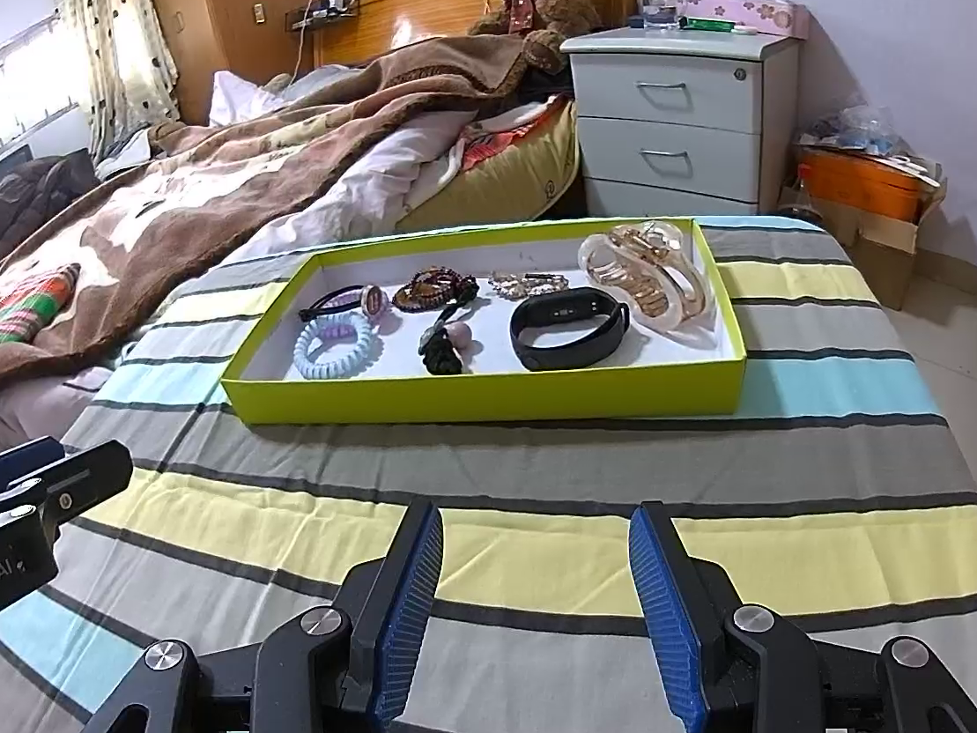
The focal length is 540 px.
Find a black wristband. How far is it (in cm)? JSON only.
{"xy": [577, 304], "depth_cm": 30.6}
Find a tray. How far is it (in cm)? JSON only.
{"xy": [655, 375], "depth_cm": 23.4}
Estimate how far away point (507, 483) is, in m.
0.236
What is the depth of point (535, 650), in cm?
17.6
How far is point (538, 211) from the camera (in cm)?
105.5
